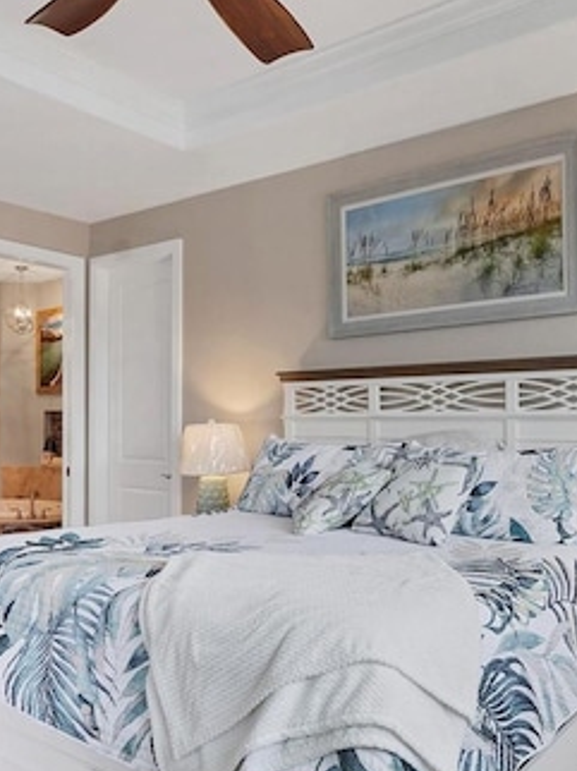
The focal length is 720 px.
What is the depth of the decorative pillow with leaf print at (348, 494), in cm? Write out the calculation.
Endpoints: (301, 534), (373, 462)
Actual size ≈ 39.4 cm
Apparent size = sqrt((373 - 301)^2 + (534 - 462)^2) = 102 px
Depth = focal length * actual size / apparent size = 720 * 39.4 / 102 = 278.1 cm
